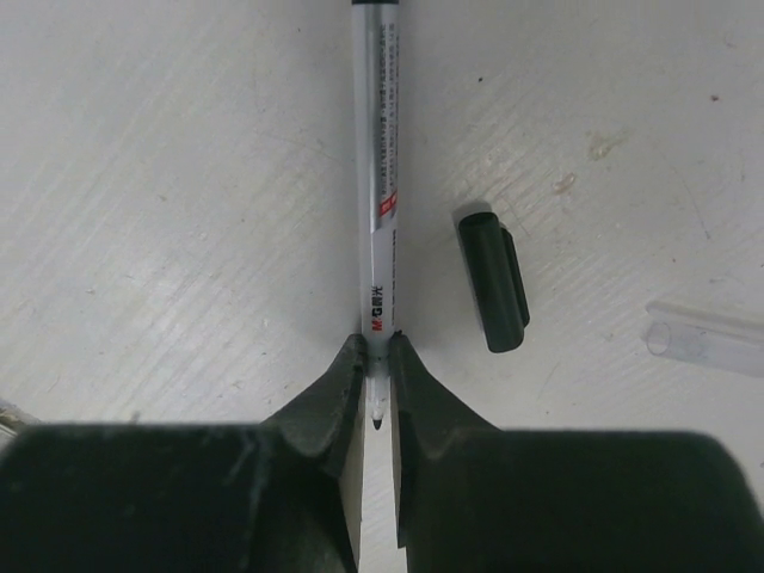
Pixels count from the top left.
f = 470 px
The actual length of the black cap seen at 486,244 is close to 4.3 cm.
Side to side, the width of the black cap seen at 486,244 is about 1.4 cm.
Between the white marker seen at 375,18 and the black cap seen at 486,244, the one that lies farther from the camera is the black cap.
